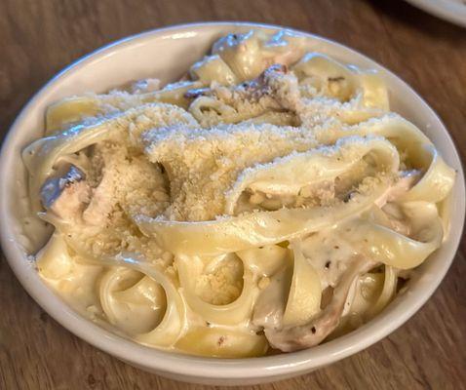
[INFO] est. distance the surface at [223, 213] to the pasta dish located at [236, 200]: 0.6 cm.
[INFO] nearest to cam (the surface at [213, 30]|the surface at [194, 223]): The surface at [194, 223].
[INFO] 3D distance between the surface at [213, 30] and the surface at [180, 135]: 8.2 cm.
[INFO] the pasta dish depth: 31.8 cm.
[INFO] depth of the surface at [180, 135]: 32.6 cm.
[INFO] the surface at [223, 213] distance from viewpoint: 31.7 cm.
